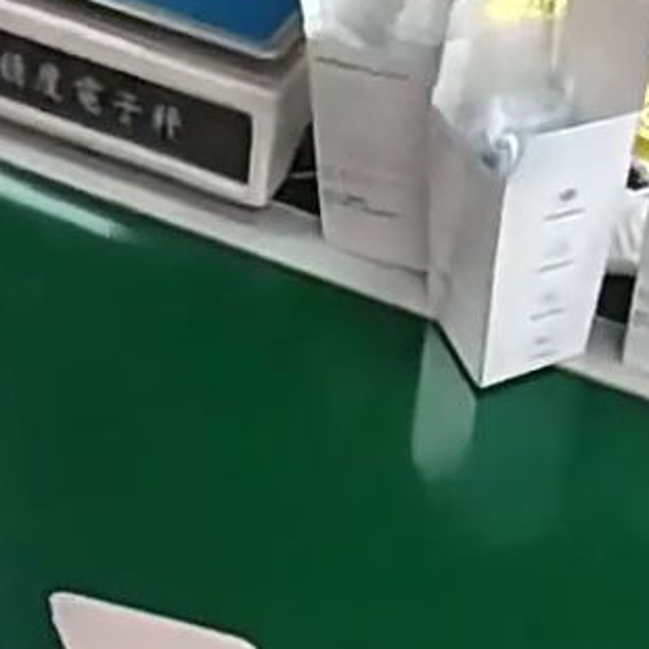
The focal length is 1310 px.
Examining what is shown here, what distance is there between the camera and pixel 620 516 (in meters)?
0.768

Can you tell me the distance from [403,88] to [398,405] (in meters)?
0.210

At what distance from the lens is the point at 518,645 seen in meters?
0.779

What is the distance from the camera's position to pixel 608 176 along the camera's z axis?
0.652m

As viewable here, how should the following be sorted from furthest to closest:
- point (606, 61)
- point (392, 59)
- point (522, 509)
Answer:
point (522, 509) → point (392, 59) → point (606, 61)

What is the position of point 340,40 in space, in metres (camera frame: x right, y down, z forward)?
(0.009, -0.152, 0.708)

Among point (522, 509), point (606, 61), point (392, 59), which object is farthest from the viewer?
point (522, 509)

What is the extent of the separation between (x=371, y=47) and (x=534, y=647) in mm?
364

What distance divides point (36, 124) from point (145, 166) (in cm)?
8.0

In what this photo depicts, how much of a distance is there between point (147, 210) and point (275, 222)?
8.5 cm

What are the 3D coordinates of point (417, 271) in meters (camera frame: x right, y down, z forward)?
(0.056, -0.032, 0.784)

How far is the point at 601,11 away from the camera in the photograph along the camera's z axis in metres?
0.608

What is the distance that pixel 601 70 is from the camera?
2.031ft

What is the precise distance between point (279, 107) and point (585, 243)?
202 millimetres

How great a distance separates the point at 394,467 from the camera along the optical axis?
825 mm

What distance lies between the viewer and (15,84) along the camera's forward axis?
2.793ft

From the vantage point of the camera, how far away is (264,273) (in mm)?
834

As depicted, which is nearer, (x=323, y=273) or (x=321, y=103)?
(x=321, y=103)

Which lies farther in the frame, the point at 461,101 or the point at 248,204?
the point at 248,204

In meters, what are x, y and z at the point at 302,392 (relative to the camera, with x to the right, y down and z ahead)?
(-0.014, 0.043, 0.827)

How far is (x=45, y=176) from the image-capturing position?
0.872m

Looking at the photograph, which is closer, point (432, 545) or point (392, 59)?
point (392, 59)

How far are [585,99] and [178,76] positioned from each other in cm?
27.8
